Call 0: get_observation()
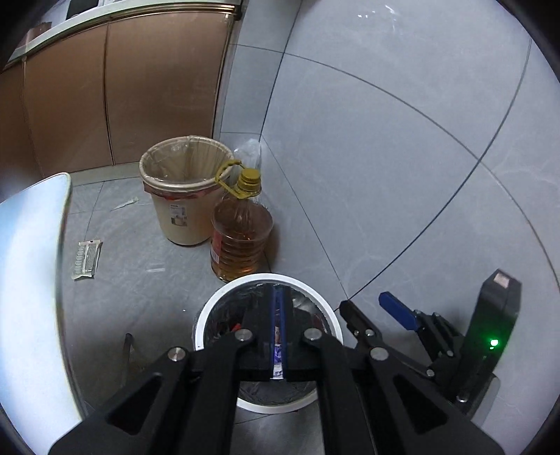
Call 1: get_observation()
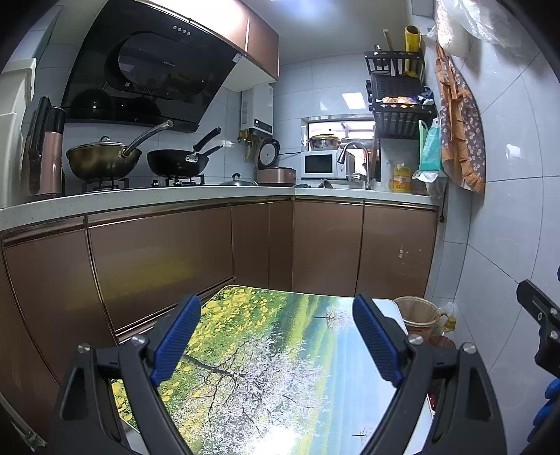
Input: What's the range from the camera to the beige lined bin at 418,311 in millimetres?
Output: ~903 mm
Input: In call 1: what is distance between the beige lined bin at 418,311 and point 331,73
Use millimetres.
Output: ~2047 mm
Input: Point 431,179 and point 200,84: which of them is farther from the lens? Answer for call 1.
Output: point 200,84
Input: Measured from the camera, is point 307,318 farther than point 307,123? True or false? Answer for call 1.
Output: false
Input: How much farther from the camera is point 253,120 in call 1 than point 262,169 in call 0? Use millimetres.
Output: 874 mm
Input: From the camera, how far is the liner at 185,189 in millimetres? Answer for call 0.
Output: ~466 mm
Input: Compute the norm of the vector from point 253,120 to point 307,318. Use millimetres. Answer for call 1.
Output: ~1565 mm
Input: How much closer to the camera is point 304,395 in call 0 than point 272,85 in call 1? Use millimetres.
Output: 1563 mm
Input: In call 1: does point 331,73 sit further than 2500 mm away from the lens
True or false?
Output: false
